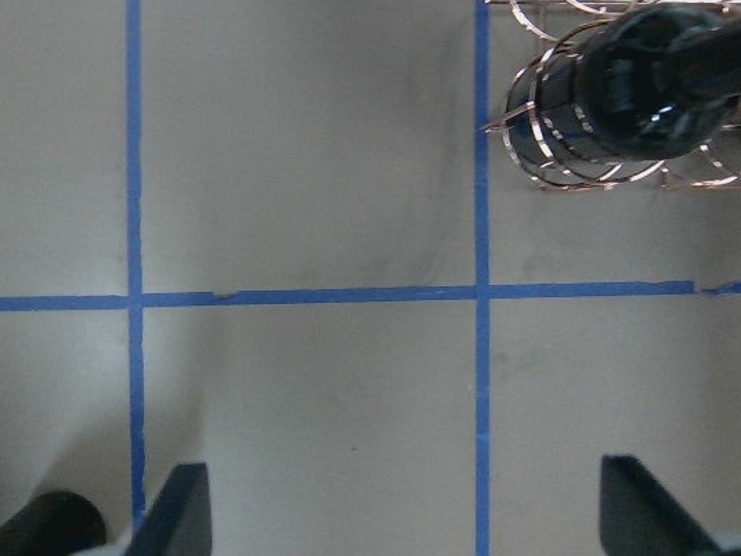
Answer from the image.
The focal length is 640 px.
> Work out how far the gripper fingertips are from the bottle @ [643, 91].
[a] 296 millimeters [b] 202 millimeters
b
